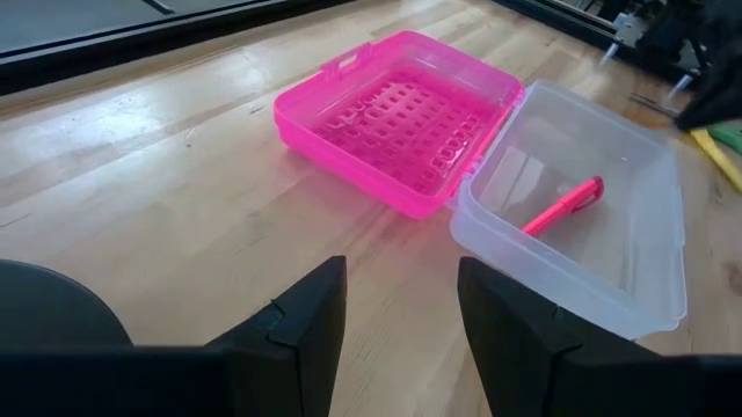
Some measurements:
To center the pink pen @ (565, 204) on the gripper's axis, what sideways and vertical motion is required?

Right 123 mm, then down 29 mm

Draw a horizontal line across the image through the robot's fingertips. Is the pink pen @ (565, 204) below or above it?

Above

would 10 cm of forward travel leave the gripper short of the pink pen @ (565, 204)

Yes

